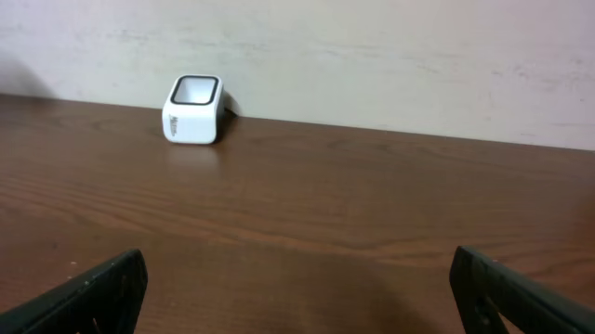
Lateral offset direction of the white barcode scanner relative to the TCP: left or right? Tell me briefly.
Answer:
I'm going with left.
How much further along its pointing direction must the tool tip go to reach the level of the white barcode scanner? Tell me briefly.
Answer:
It's 40.4 cm.
